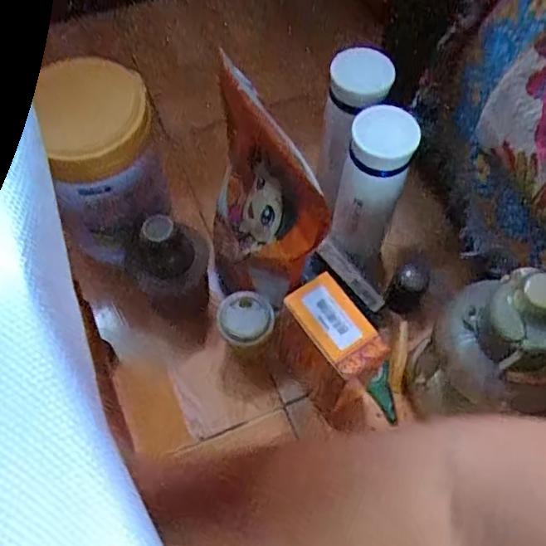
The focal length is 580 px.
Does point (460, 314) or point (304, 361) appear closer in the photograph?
point (460, 314)

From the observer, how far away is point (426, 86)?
0.577 m

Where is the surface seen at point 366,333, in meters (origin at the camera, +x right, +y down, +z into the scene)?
(0.083, 0.053, 0.513)

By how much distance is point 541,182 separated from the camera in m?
0.470

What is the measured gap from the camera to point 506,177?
1.689 ft

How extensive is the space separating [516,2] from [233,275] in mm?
376

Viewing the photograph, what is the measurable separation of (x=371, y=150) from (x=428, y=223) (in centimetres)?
19.2

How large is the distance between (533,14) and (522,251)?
20.3cm

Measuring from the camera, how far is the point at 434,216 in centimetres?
67.2

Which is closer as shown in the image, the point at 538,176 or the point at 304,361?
the point at 538,176

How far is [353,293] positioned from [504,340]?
0.227 metres

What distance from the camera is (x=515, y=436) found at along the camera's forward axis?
0.255m

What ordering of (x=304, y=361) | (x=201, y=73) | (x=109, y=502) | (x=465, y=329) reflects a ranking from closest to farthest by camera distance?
1. (x=109, y=502)
2. (x=465, y=329)
3. (x=304, y=361)
4. (x=201, y=73)

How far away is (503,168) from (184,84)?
41.9 cm

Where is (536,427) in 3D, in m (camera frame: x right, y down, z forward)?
(0.117, 0.069, 0.257)

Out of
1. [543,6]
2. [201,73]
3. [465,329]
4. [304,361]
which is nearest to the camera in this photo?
[543,6]

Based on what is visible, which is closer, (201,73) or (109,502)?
(109,502)

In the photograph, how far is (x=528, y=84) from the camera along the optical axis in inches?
17.77

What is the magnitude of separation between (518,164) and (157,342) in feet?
1.321

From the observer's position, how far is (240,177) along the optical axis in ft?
2.061

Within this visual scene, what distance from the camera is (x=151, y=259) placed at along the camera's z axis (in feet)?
2.073

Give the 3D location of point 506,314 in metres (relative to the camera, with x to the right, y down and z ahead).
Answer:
(0.185, 0.033, 0.459)

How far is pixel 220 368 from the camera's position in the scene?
0.645 meters
